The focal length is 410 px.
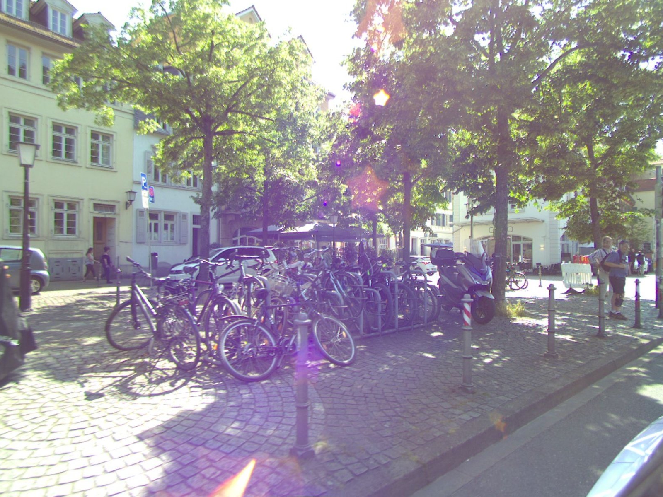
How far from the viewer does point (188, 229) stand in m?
24.0

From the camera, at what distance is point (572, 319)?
8299 mm

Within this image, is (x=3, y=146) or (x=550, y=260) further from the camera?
(x=550, y=260)

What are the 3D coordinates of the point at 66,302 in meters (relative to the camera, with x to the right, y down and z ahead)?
(-6.86, 1.34, 10.30)

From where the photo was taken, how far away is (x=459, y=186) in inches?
378

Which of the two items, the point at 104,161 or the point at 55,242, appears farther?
the point at 104,161

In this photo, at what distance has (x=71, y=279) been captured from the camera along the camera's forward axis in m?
18.9

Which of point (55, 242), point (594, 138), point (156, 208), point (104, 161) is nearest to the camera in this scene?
point (594, 138)

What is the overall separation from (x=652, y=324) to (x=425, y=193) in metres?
8.71

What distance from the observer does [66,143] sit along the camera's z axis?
22052 millimetres

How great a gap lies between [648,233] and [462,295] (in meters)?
48.8

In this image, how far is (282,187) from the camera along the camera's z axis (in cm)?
1802

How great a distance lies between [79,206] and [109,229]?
203 centimetres

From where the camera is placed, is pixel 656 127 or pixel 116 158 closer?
pixel 656 127

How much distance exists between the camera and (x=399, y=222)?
1682cm

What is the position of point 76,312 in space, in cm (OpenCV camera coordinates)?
(-531, 128, 827)

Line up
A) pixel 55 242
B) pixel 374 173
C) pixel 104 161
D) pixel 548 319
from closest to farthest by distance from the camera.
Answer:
pixel 548 319 → pixel 374 173 → pixel 55 242 → pixel 104 161

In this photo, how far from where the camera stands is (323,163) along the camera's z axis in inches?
380

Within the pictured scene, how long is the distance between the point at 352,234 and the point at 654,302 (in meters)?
15.6

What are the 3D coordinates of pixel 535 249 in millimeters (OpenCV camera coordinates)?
(16208, 23, 33735)

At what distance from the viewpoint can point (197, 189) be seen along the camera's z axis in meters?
24.4

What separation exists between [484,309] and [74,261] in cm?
1920

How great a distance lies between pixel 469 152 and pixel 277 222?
13.7 m
